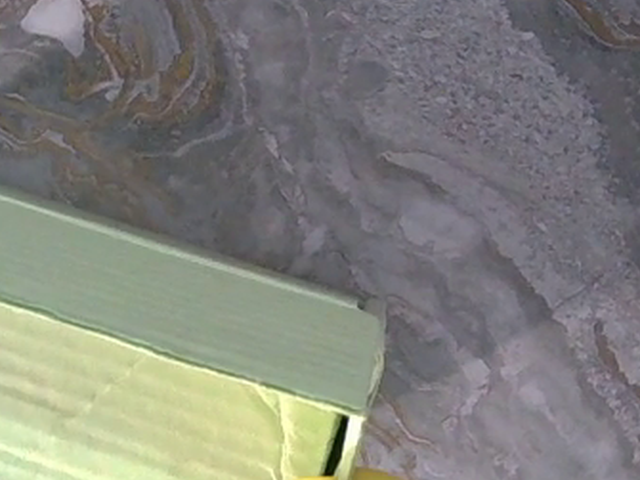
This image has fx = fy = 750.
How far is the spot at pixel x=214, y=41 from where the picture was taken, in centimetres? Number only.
22.9
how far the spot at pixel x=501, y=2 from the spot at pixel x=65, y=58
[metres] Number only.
0.135
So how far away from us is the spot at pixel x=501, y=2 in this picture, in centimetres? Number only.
22.7
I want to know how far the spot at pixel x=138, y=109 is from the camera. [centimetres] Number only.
22.9
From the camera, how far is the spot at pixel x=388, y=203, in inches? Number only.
8.9
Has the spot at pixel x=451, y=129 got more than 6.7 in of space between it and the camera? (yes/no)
yes
